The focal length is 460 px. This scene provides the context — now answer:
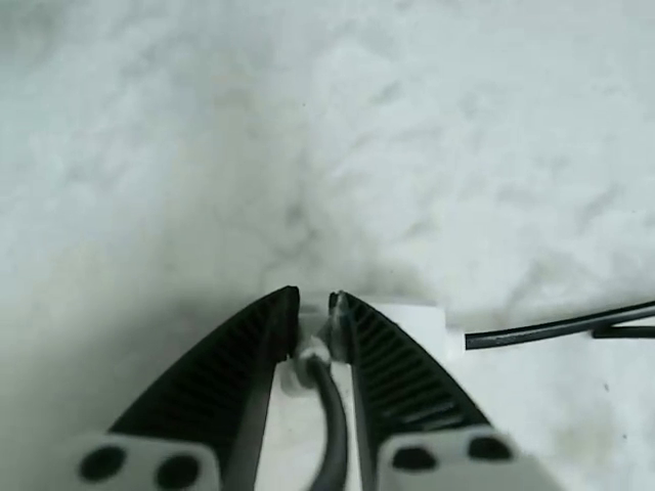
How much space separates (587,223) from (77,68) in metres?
0.200

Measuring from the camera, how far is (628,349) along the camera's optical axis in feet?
0.533

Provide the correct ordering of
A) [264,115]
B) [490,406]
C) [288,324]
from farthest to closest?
1. [264,115]
2. [490,406]
3. [288,324]

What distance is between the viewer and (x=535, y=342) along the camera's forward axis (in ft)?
0.528

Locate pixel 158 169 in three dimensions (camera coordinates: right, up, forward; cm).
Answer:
(-5.9, 2.5, 16.8)

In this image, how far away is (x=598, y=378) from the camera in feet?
0.523

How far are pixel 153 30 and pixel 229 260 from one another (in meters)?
0.099

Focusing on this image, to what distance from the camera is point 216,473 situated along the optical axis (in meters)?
0.072

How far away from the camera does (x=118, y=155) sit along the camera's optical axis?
168mm

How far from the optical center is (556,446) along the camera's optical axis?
0.503 feet

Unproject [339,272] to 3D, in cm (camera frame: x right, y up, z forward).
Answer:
(0.6, -1.2, 16.2)

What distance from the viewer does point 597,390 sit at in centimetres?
15.9

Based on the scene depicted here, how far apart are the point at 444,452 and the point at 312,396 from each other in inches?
3.09

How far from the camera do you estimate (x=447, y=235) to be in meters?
0.168

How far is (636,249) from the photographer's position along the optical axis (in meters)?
0.172

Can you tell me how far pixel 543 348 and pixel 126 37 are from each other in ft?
0.635

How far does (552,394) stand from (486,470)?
100mm

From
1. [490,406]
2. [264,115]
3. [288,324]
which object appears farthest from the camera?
[264,115]

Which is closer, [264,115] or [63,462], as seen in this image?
[63,462]

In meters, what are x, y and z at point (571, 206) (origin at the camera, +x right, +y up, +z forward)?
(0.093, 0.012, 0.174)

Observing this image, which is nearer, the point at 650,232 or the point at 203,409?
the point at 203,409

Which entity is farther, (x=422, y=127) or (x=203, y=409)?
(x=422, y=127)

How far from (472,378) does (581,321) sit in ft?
0.143
